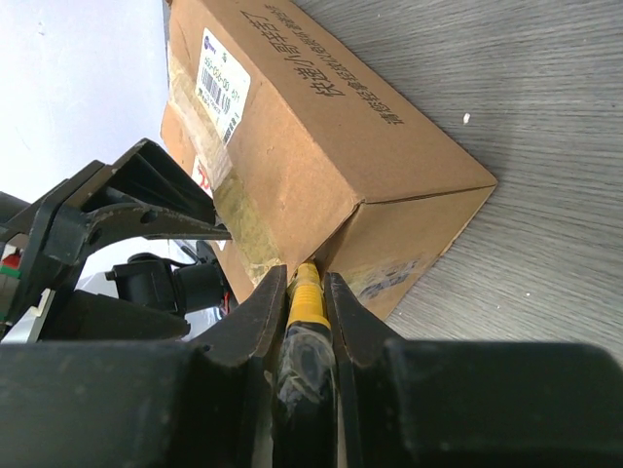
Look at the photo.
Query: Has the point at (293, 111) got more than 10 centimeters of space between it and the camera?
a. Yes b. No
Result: a
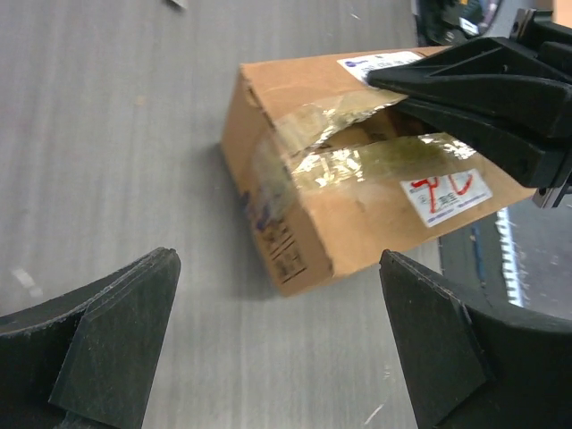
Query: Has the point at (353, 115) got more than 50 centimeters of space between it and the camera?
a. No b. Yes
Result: a
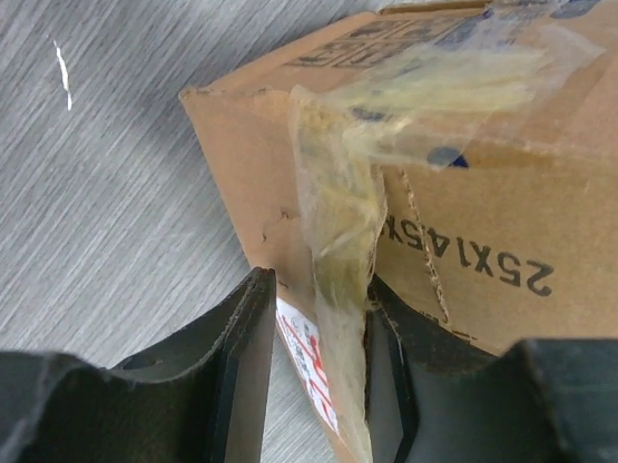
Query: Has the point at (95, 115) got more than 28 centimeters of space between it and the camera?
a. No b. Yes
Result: a
